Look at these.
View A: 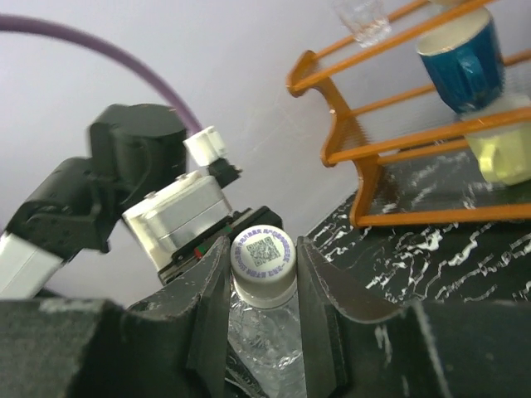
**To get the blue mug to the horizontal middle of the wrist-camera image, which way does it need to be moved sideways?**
left

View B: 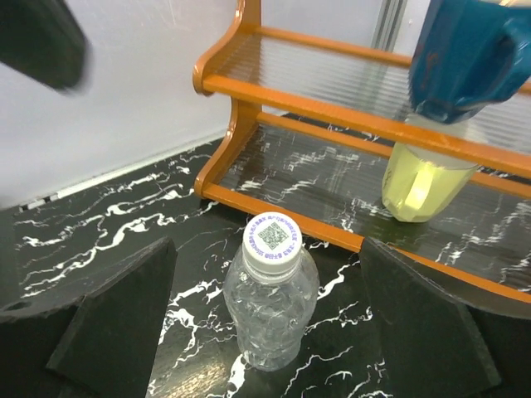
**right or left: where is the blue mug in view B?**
right

